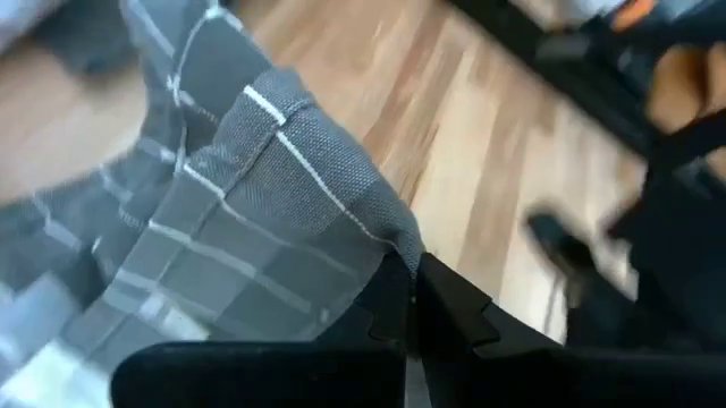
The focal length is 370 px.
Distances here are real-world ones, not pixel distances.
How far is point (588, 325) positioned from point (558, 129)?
0.982 feet

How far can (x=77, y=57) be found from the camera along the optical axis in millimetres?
206

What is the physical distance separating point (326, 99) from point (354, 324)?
0.246 meters

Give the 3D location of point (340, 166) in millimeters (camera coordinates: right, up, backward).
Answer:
(-7, 11, -99)

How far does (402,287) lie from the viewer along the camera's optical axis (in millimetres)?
79

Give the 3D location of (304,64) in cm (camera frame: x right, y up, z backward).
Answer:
(-4.9, 11.3, -28.8)

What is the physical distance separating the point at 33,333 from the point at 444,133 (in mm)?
298

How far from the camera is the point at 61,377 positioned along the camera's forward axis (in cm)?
14.3

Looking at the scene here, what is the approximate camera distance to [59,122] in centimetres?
19.6

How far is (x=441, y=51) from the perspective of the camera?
37.4cm

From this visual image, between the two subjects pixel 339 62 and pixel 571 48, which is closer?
pixel 339 62

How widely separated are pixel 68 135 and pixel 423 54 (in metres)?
0.293

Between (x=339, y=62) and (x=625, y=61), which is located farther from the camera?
(x=625, y=61)

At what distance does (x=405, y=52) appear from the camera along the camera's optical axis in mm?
348

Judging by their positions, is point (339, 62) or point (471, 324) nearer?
point (471, 324)

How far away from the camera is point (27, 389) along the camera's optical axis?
0.139 m

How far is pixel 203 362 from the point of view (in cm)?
3.5

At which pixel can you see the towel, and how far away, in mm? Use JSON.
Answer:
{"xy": [386, 231], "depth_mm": 102}
